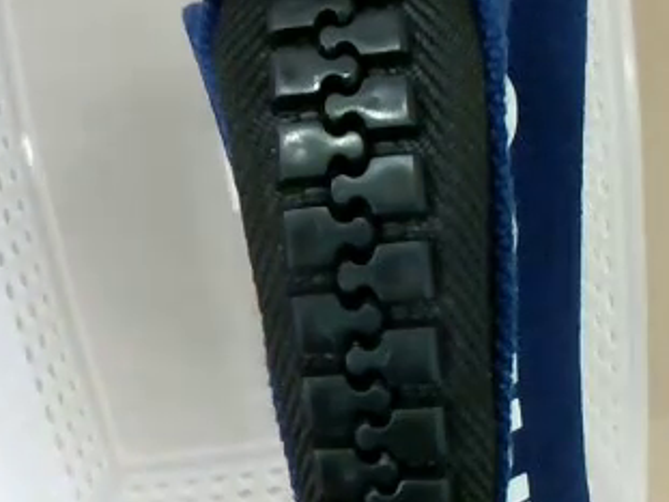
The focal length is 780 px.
Operator: What's the depth of the spot at pixel <312, 397> in this frame?
A. 0.070 m B. 0.110 m
Robot: A
Operator: What's the range from the camera to the spot at pixel <379, 233>?
A. 0.121 m B. 0.035 m C. 0.065 m
Robot: C
Operator: The spot at pixel <330, 285> vs the spot at pixel <117, 410>, which is nearer the lens?
A. the spot at pixel <330, 285> B. the spot at pixel <117, 410>
Robot: A
Operator: I want to know how far the spot at pixel <349, 29> is from the camera.
A. 0.063 m B. 0.039 m C. 0.024 m D. 0.102 m
Robot: A
Operator: From the camera's point of view, is the spot at pixel <373, 11> more than 0.03 m away?
A. No B. Yes
Robot: B
Operator: dist the spot at pixel <373, 356> to the spot at pixel <373, 11>?
A. 0.029 m B. 0.009 m C. 0.053 m D. 0.016 m
Robot: A
Operator: How far does the camera sit from the spot at pixel <373, 356>?
A. 0.039 m B. 0.068 m
Robot: B
